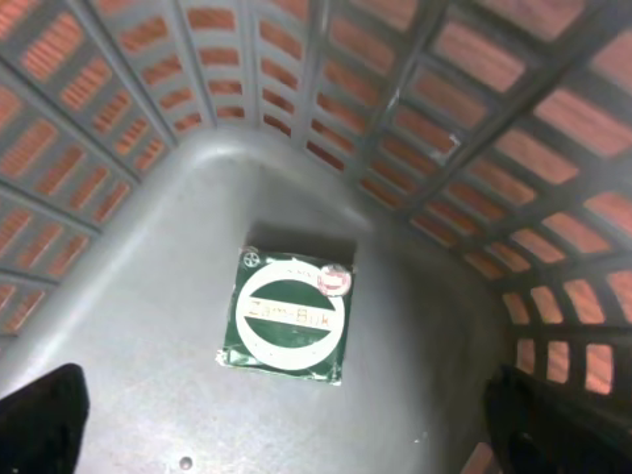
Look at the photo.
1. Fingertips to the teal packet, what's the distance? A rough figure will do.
5 inches
